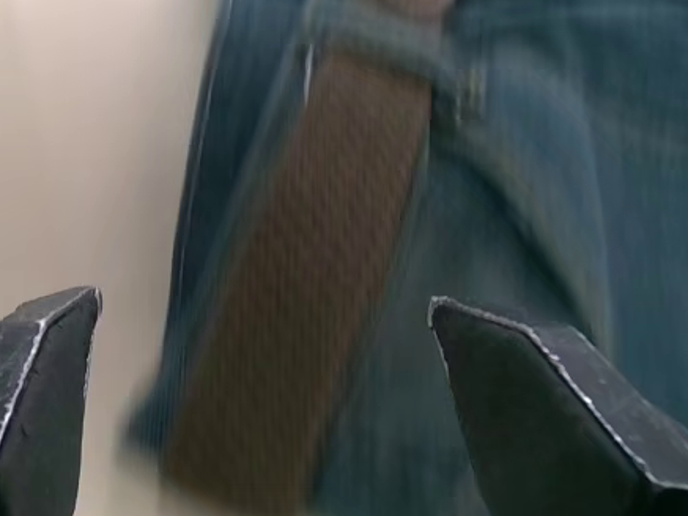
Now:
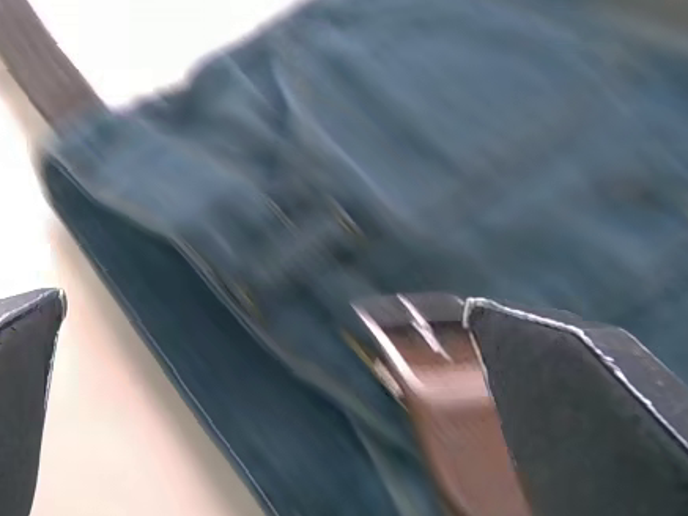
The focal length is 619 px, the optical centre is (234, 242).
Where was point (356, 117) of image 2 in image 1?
out of view
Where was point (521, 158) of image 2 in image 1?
out of view
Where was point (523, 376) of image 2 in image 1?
on the gripper
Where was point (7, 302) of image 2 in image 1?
on the gripper
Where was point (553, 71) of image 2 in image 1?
out of view
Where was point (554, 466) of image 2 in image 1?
on the gripper
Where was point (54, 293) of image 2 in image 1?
on the gripper
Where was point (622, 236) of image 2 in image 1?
out of view
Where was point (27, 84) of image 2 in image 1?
out of view
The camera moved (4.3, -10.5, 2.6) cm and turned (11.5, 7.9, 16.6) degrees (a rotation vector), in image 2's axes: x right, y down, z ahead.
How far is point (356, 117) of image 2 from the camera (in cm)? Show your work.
In image 1: out of view, so can't triangulate
Depth ≈ 27.1 cm
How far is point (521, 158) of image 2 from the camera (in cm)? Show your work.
In image 1: out of view, so can't triangulate
Depth ≈ 25.5 cm
